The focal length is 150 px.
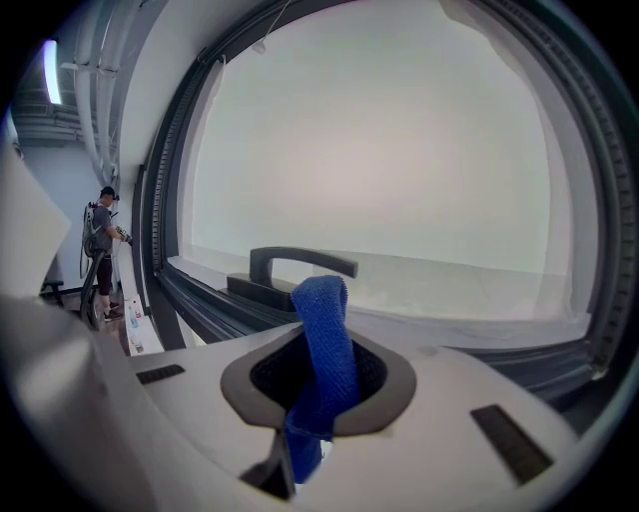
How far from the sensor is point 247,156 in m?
0.205

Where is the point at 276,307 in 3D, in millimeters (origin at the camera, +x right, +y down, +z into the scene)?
(-48, 58, 149)

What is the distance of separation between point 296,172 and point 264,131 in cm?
10.8

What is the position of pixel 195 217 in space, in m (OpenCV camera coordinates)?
(-0.307, -0.084, 0.298)

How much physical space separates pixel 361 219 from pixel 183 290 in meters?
0.311

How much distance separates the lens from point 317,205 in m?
0.161

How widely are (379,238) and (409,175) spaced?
66 mm

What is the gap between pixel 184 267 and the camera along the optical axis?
274 millimetres

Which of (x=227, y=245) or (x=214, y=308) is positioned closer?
(x=214, y=308)

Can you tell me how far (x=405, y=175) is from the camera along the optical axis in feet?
0.394

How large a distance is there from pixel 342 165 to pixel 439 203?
10.1cm

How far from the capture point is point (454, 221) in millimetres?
106

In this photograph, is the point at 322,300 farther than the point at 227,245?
No

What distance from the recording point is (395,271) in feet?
0.436

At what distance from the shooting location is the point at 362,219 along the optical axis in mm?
142

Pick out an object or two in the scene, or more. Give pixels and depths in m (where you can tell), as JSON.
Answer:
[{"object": "blue cloth", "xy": [323, 350]}, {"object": "handle", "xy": [262, 266], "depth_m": 0.163}]

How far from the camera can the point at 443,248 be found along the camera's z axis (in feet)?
0.368

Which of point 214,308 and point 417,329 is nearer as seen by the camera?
point 417,329
